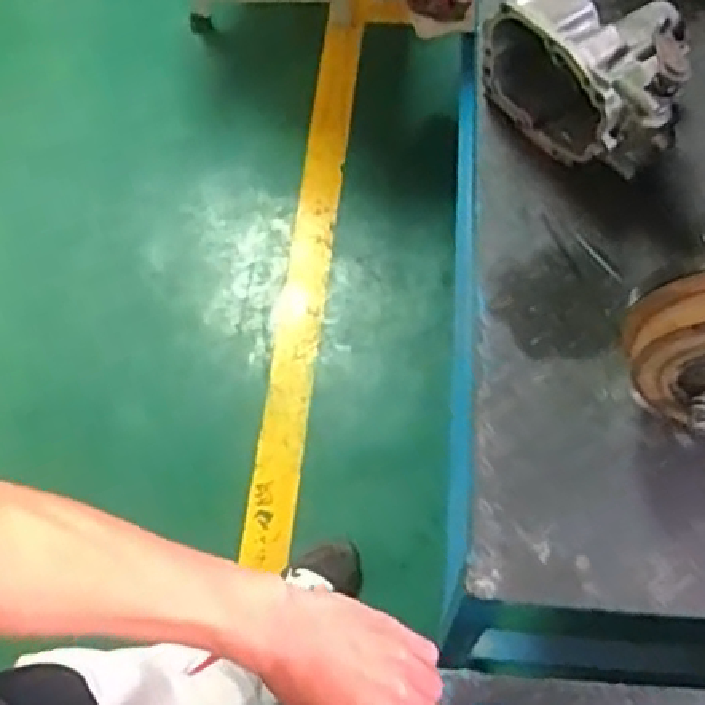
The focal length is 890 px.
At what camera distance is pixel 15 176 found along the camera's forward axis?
6.410 ft

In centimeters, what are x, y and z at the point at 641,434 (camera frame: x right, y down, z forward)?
(28.0, 8.0, 86.7)

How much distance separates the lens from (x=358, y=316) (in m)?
1.756

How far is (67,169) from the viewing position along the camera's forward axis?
1.955 metres

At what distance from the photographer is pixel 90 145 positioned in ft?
6.508

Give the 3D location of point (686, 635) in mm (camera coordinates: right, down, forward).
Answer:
(450, 381, 1206)

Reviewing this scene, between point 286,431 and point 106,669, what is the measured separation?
1017 millimetres

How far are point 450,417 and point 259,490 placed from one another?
1.236 feet

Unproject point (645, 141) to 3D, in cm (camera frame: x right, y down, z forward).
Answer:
(31.1, -22.5, 95.6)

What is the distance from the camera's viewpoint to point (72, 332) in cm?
180.8

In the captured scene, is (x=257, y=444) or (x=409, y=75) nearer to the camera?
(x=257, y=444)

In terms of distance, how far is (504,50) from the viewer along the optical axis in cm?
101.9

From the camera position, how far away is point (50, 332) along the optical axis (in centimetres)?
181.0

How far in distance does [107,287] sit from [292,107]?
58.6cm

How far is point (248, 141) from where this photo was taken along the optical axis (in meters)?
1.966

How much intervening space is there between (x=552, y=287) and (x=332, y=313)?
85.3 centimetres

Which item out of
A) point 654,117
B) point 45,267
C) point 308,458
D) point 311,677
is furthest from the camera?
point 45,267

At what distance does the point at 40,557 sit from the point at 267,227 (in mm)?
1500

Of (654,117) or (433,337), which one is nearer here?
(654,117)

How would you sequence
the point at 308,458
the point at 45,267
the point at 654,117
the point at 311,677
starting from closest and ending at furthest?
the point at 311,677
the point at 654,117
the point at 308,458
the point at 45,267

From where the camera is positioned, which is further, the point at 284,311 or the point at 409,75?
the point at 409,75

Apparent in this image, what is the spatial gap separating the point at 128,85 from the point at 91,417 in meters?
0.806

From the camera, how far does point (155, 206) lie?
75.70 inches
